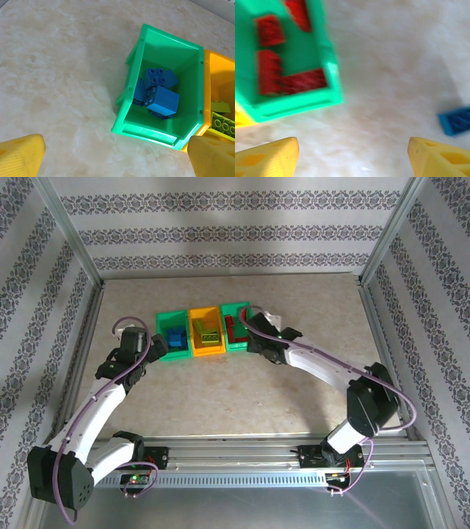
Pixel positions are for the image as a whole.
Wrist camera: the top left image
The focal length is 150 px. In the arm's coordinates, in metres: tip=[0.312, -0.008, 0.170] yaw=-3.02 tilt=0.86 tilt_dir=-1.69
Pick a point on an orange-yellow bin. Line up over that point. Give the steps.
Orange-yellow bin: pixel (216, 74)
Where the gripper would land: (90, 144)
Error right in the picture ≈ 0.248 m
Error up in the picture ≈ 0.139 m
Picture right, in the arm's axes = (cos(yaw), sin(yaw)) = (cos(-3.02), sin(-3.02)) = (-0.993, -0.121)
Picture up, in the arm's axes = (-sin(yaw), cos(yaw)) = (0.121, -0.993)
Move = error right × picture right + error up × picture up = 0.248 × (-0.993, -0.121) + 0.139 × (0.121, -0.993) = (-0.229, -0.168) m
Target = tip + move = (0.312, -0.008) + (-0.229, -0.168) = (0.083, -0.176) m
Distance to move = √((-0.229)² + (-0.168)²) = 0.284 m
Lined up already (within 0.02 m)? 0.284 ≥ 0.02, so no
